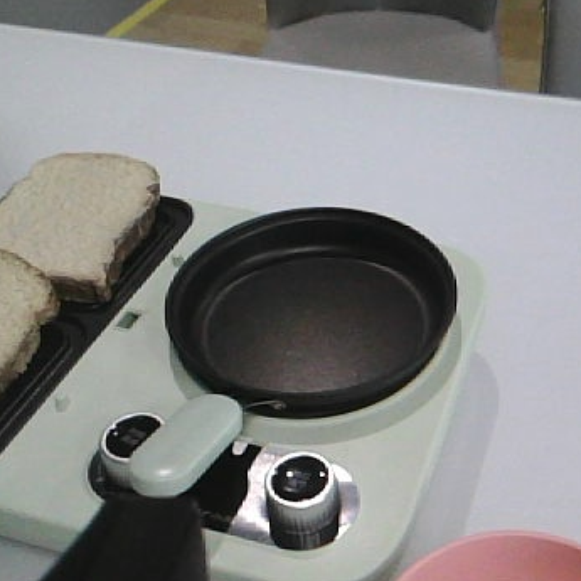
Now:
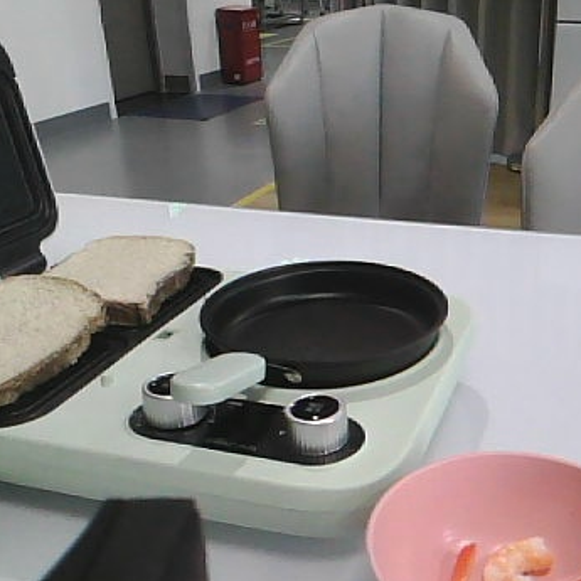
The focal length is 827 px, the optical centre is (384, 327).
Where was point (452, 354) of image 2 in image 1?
[461, 353]
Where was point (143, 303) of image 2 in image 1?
[100, 279]
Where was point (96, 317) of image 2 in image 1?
[45, 309]
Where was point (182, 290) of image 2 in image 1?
[147, 237]
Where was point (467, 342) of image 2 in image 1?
[479, 325]
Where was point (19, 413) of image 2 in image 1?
out of view
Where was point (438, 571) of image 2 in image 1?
out of view
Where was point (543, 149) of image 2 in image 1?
out of view
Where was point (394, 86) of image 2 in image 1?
out of view
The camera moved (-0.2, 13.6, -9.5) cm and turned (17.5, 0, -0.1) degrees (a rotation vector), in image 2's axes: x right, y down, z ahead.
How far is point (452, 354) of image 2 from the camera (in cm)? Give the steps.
Same point in image 1: (461, 353)
Lens distortion: small
Without the rotation = (461, 353) rotated by (-17.5, 0, 0.1) degrees = (465, 617)
Shift in y = 617 - 354 = 263 px
Pixels from centre = 617 - 327 = 290 px
Depth = (focal length × move down - pixels from centre × move ahead) / shift = (827 × 13.6 - 290 × (-9.5)) / 263 = (11247.2 - (-2755)) / 263 = 14002.2 / 263 = 53.2 cm
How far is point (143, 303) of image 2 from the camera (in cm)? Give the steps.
Same point in image 1: (100, 279)
Lens distortion: small
Without the rotation = (100, 279) rotated by (-17.5, 0, 0.1) degrees = (91, 535)
Shift in y = 535 - 303 = 232 px
Pixels from centre = 535 - 327 = 208 px
Depth = (focal length × move down - pixels from centre × move ahead) / shift = (827 × 13.6 - 208 × (-9.5)) / 232 = (11247.2 - (-1976)) / 232 = 13223.2 / 232 = 57.0 cm
